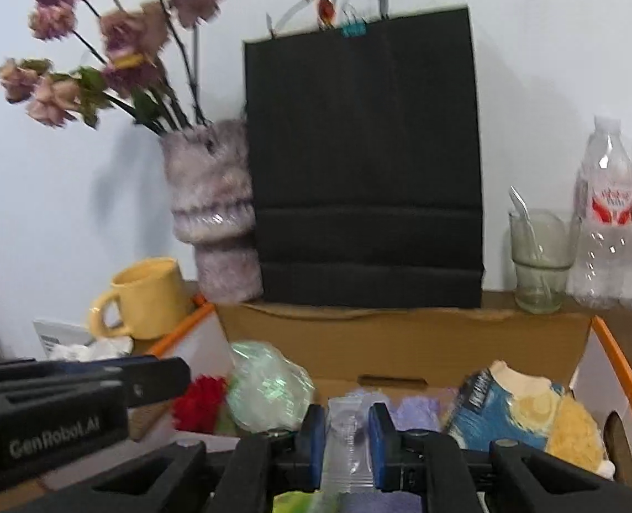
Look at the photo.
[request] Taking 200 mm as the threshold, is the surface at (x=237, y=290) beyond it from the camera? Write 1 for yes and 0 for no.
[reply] 1
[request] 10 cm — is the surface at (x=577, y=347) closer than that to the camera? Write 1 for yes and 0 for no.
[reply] 0
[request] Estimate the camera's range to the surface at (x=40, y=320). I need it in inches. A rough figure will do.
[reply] 41
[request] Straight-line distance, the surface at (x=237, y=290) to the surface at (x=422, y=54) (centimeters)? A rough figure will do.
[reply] 37
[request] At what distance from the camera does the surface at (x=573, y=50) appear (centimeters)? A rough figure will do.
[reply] 37
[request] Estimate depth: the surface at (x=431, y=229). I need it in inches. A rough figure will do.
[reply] 16
